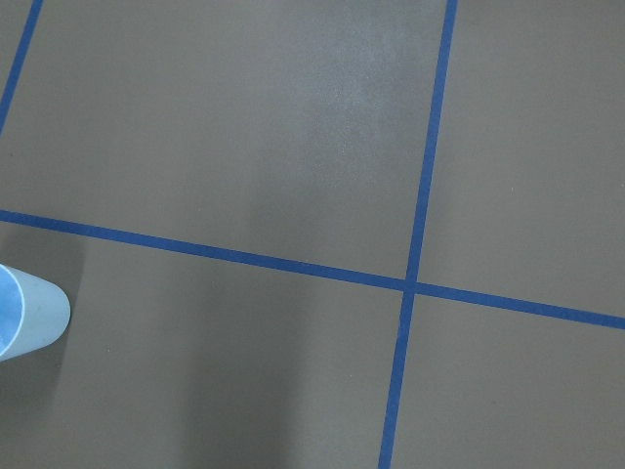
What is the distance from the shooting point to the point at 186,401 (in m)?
0.381

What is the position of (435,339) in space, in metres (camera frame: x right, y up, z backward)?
(0.105, -0.092, -0.388)

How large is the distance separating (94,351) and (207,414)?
0.112m

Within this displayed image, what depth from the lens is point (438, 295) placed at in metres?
0.394

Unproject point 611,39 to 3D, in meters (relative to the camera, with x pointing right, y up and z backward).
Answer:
(0.288, 0.186, -0.431)

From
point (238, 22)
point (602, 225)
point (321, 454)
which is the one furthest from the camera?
point (238, 22)

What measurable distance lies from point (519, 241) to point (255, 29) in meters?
0.316

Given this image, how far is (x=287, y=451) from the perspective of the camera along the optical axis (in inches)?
14.75

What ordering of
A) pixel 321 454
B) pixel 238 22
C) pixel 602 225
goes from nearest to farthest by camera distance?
pixel 321 454, pixel 602 225, pixel 238 22

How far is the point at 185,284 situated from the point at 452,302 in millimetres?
235

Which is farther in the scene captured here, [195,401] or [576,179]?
[576,179]

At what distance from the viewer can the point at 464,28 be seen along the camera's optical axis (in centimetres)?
43.3

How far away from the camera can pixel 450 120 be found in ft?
1.374

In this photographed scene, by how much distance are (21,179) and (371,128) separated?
1.065 ft

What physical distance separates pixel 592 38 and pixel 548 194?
164 millimetres

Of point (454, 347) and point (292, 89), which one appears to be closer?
point (454, 347)

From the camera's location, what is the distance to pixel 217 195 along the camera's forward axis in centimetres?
40.8

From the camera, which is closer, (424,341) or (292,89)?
(424,341)

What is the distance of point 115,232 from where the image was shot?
1.323 feet

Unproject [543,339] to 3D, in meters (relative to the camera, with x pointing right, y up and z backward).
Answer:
(0.199, -0.092, -0.388)

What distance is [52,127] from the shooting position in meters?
0.420

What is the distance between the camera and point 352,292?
395 millimetres

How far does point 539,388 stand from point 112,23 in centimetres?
51.4
